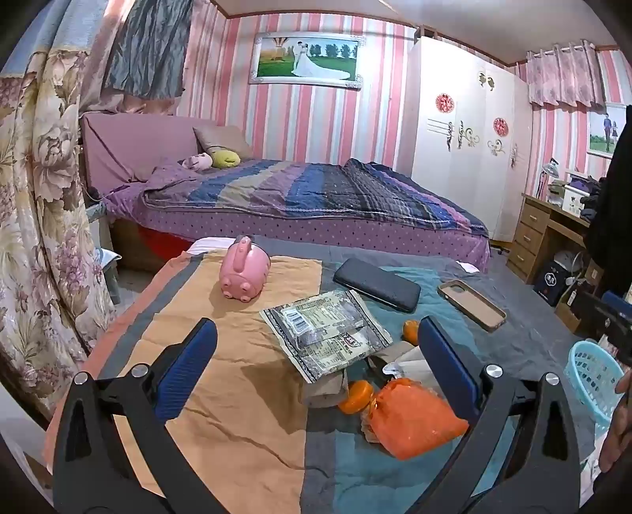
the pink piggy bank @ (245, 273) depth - 34.5 centimetres
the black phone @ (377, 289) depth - 40.4 centimetres
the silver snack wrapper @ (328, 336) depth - 24.2 centimetres
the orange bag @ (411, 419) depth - 15.6 centimetres
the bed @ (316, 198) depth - 100.8 centimetres
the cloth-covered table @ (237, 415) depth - 18.7 centimetres
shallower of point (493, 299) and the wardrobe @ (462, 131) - point (493, 299)
